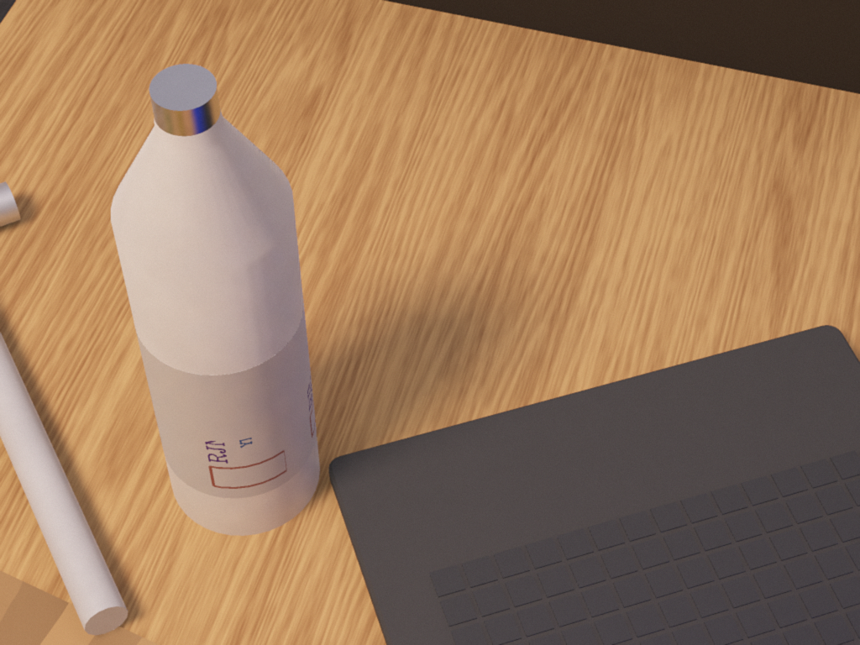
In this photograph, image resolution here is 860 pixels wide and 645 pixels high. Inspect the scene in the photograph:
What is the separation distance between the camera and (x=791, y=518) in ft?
3.109

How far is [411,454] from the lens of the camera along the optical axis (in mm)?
975

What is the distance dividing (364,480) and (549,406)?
0.400ft

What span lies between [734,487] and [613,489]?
70mm

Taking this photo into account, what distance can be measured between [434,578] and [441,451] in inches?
3.37

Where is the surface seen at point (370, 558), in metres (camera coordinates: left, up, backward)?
(0.033, -0.133, -0.932)

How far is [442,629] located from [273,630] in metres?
0.094

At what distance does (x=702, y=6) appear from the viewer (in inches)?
45.69

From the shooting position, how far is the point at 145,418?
100.7cm

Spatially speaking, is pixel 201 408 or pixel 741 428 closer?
pixel 201 408

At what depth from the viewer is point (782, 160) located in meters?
1.139

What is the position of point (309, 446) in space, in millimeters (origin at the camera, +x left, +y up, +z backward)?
(68, -70, -935)

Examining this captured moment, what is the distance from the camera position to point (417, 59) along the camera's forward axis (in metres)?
1.203

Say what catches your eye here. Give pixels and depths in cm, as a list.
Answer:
- bottle (218, 312): 79.5 cm

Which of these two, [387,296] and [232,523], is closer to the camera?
[232,523]

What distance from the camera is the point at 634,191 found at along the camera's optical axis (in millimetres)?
1122

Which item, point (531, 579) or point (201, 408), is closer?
point (201, 408)

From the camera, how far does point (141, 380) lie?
102.4 centimetres
